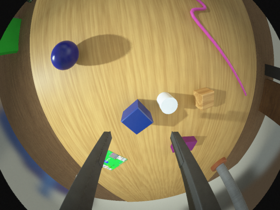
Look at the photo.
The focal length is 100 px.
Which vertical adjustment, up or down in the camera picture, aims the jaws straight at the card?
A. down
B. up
A

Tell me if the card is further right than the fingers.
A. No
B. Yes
A

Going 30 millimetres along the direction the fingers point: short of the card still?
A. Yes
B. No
A

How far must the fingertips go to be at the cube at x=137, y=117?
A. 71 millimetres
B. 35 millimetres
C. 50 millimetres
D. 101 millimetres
B

